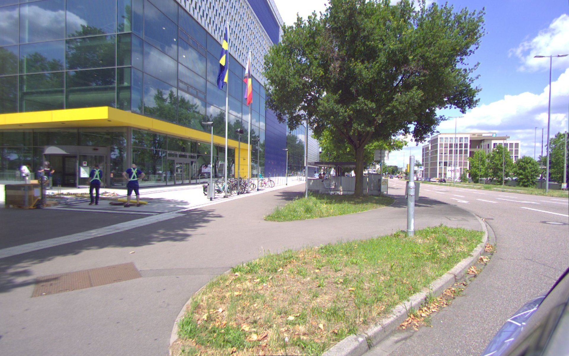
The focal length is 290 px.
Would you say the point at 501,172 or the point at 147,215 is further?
the point at 501,172

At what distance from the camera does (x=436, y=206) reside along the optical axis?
13666 mm

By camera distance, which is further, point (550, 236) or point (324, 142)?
point (324, 142)

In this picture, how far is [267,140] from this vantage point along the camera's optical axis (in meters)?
52.5

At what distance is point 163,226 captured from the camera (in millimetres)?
8492

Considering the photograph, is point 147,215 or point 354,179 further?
point 354,179

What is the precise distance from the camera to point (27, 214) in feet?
34.5

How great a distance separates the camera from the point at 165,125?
932 inches

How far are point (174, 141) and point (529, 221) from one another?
167 ft

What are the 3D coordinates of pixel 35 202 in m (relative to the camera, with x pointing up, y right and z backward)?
(-1.10, -9.98, -11.99)

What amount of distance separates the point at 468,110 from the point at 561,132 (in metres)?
56.2

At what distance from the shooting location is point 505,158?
75.0 m

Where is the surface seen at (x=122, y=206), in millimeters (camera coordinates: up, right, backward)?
(-1333, -6953, -12930)

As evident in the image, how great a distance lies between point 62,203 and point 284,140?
177 ft

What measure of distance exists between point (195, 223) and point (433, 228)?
684 centimetres

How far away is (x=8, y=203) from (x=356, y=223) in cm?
1374

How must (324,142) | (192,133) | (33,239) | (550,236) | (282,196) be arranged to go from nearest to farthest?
(33,239) < (550,236) < (282,196) < (192,133) < (324,142)

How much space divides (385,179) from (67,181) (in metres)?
26.1

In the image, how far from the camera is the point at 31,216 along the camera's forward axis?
10.2 m

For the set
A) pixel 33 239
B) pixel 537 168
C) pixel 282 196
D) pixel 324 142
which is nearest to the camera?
pixel 33 239

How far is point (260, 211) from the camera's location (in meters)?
12.1

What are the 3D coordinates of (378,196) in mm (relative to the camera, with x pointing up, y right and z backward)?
(-1311, 6048, -18150)

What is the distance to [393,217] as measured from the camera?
9884 millimetres
